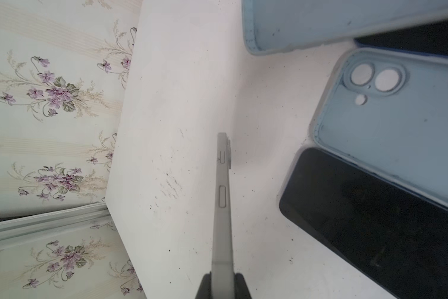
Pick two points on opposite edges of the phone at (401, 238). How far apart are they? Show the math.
True size ≈ 6.9 cm
Edges: (379, 284), (421, 197)
Size in pixels = √((421 − 379)² + (284 − 197)²) = 97 px
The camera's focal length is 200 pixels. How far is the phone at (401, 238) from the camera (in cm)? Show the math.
Depth = focal length × true size ÷ size in pixels = 200 × 6.9 ÷ 97 = 14.2 cm
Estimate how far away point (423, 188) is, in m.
0.138
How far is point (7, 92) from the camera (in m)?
0.380
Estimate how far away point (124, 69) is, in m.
0.451
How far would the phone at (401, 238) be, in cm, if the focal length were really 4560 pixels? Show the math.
Depth = focal length × true size ÷ size in pixels = 4560 × 6.9 ÷ 97 = 324.4 cm
